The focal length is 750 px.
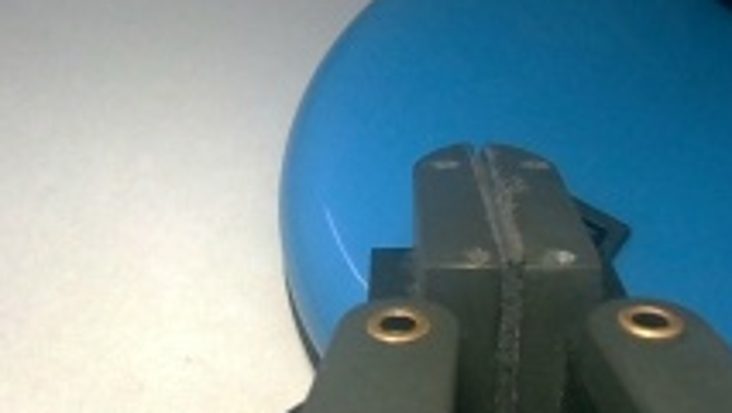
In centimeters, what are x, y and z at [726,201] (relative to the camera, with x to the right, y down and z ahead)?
(5.6, -0.1, 11.2)

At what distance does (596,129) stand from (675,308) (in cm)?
5.8

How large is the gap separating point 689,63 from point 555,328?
2.90 inches

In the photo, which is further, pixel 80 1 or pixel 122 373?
pixel 80 1

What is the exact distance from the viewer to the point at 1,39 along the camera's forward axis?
212 mm

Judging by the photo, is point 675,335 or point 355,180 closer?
point 675,335

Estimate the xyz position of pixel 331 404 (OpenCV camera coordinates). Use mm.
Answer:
(-3, 16, 62)

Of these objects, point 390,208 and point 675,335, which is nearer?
point 675,335

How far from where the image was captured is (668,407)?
2.32 inches

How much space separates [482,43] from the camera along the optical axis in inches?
5.54

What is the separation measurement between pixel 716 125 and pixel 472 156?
0.153ft

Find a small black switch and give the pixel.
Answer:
(592, 225)

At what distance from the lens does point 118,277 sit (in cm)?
15.9

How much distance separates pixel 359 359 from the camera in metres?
0.068

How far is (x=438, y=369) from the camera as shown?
0.214 feet

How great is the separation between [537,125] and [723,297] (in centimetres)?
4.2

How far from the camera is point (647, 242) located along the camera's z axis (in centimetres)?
11.1

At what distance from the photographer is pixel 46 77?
0.200 m
